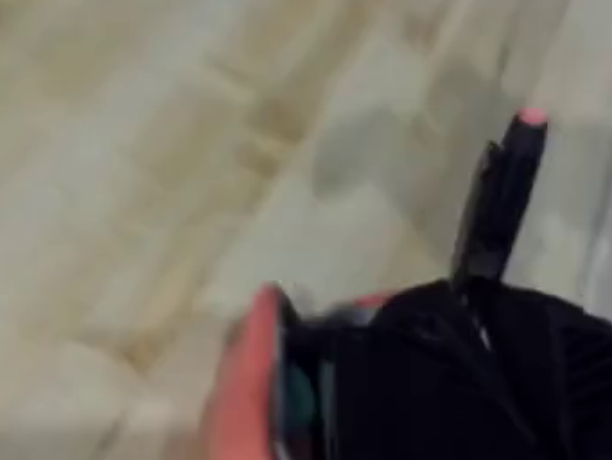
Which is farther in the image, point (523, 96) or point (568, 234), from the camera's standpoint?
point (523, 96)

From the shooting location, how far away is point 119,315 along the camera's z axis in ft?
1.169

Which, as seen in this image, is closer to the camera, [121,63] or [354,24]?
[121,63]

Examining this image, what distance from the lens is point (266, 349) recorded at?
0.279 metres

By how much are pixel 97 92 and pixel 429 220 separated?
0.759 ft

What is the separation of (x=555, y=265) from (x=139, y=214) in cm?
28.4

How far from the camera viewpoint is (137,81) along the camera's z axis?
0.431 metres

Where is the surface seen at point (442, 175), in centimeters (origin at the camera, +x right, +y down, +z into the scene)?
(9.7, -3.9, 46.5)

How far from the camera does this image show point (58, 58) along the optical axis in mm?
424

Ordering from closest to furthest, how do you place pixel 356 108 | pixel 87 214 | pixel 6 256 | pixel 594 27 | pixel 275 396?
pixel 275 396 < pixel 6 256 < pixel 87 214 < pixel 356 108 < pixel 594 27

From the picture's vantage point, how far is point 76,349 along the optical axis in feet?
1.123

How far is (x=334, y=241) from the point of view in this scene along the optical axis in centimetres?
41.5

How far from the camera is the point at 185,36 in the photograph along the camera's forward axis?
46.0 centimetres

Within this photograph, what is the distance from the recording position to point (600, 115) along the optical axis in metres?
0.542

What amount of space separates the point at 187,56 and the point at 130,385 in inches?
8.99

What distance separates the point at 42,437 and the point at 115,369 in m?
0.047

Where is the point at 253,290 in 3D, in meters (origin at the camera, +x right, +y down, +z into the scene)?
(-0.031, 0.036, 0.385)

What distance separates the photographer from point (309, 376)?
32.9 cm

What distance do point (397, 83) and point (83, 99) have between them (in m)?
0.225

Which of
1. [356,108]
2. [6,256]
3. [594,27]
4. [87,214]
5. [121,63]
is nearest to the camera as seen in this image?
[6,256]

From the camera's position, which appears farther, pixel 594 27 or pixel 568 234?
pixel 594 27

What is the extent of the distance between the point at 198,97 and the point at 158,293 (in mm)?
142

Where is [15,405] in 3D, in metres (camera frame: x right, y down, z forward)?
(-0.143, 0.086, 0.322)
